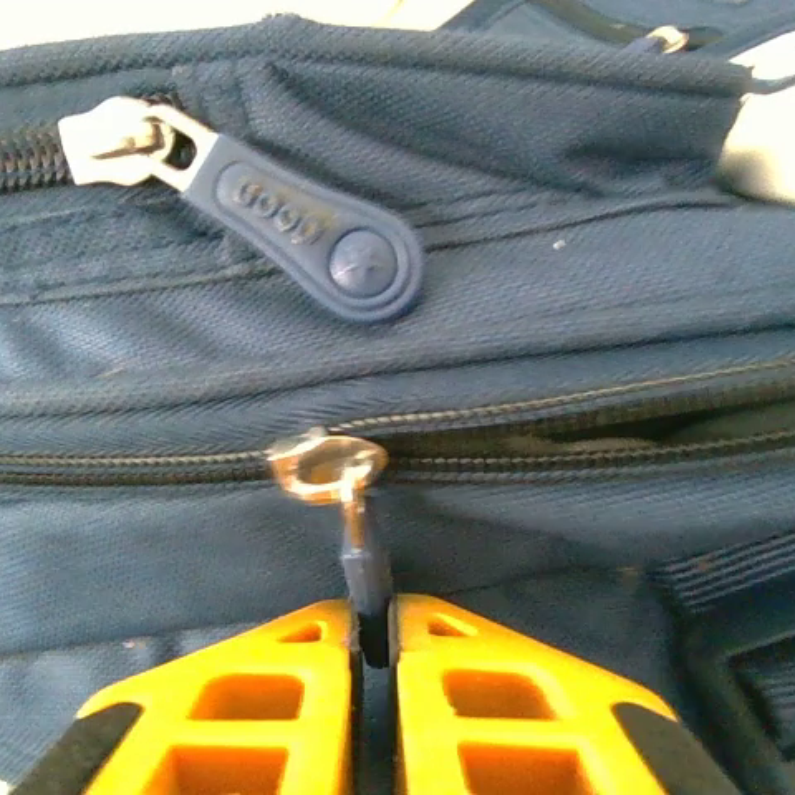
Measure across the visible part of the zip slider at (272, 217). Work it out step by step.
Real size ≈ 5.4 cm
Edges: (68, 116), (419, 291)
Size in the image = √((419 - 68)² + (291 - 116)²) = 392 px
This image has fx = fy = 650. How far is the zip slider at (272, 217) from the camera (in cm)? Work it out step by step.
Depth = focal length · real size / size in the image = 650 · 5.4 / 392 = 9.0 cm
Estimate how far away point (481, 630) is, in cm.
7.9
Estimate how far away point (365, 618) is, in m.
0.084
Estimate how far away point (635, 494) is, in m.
0.091
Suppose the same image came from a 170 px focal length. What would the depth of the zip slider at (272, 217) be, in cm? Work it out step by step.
Depth = focal length · real size / size in the image = 170 · 5.4 / 392 = 2.3 cm
